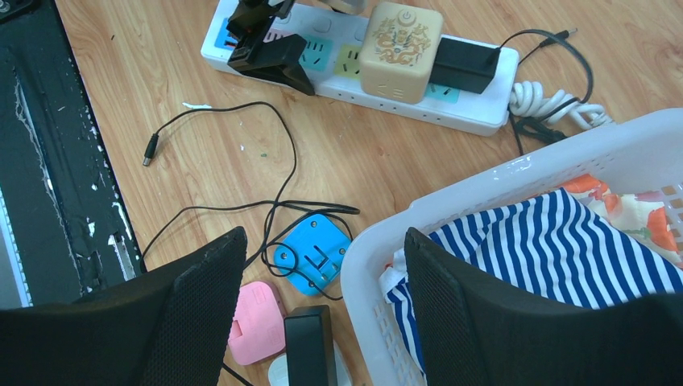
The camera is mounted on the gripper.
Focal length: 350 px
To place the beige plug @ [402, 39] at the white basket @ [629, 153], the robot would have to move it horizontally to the right in the image.
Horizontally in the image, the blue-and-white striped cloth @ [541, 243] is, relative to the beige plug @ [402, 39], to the right.
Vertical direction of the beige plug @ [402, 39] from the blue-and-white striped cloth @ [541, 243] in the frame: up
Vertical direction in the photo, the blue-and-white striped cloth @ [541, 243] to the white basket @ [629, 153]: up.
